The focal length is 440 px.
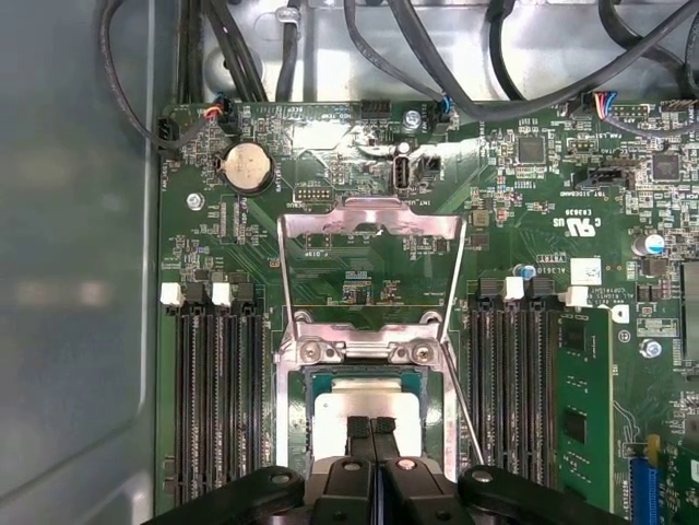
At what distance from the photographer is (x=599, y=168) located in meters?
0.17

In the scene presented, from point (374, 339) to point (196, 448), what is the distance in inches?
3.49

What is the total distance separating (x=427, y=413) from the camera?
0.593ft

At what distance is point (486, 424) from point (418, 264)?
2.87 inches

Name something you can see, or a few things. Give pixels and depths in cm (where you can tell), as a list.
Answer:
- coin battery (246, 166): 18.4 cm
- thin locking lever (464, 413): 18.1 cm
- cpu cover (366, 224)

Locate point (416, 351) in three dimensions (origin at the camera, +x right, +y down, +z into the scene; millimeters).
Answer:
(29, 35, 178)

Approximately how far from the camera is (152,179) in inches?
7.34

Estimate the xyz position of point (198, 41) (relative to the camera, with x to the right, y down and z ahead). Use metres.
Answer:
(-0.072, -0.109, 0.207)

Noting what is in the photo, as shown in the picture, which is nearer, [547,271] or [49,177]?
[49,177]

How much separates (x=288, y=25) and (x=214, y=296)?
134 mm

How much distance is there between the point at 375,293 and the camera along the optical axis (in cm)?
18.6

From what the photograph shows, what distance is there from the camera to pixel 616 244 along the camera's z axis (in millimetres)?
185

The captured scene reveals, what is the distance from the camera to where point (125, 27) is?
0.17 meters

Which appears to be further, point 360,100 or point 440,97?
point 360,100

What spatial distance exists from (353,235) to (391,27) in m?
0.10

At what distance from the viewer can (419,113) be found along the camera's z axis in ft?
0.62

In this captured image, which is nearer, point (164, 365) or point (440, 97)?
point (440, 97)

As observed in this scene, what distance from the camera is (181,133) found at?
0.627ft
